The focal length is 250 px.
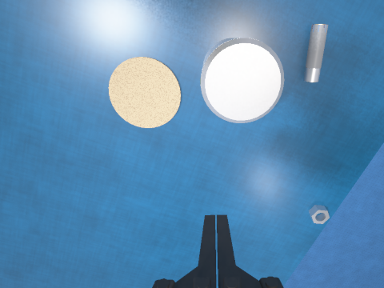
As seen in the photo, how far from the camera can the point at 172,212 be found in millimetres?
408

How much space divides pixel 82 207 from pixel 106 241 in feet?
0.24

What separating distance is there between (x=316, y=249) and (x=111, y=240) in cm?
157.3

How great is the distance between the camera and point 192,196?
39.5 cm

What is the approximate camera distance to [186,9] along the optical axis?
0.970ft

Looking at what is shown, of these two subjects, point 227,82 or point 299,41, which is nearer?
point 227,82

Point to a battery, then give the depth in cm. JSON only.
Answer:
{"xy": [315, 52], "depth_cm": 28.7}

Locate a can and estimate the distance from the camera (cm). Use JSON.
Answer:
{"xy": [241, 79], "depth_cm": 21.5}

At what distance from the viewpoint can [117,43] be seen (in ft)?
1.03

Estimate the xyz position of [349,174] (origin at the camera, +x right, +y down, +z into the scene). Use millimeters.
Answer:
(240, 47, 365)

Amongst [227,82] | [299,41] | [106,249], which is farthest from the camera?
[106,249]

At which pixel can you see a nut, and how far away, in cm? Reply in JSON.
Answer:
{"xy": [321, 217], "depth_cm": 39.0}

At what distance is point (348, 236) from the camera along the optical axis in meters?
1.52

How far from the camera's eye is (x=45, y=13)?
1.011 feet

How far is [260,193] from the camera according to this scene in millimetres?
386

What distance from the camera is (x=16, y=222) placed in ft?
1.41

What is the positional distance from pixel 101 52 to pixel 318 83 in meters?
0.28

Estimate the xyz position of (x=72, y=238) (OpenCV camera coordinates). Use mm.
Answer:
(-196, 157, 439)

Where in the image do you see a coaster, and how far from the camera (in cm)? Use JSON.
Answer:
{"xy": [144, 92], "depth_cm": 33.2}

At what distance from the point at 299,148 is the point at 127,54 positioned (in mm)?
264

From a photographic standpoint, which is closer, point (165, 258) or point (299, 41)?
point (299, 41)
